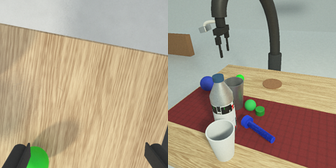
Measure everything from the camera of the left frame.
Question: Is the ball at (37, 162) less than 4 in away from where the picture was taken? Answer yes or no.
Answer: no

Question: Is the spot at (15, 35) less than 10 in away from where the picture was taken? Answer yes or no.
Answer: yes

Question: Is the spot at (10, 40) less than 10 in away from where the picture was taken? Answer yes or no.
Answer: yes

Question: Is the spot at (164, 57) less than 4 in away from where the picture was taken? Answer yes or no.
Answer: no

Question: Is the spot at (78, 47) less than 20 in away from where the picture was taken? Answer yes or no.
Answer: yes

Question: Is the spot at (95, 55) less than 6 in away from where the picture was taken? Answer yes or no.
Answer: no

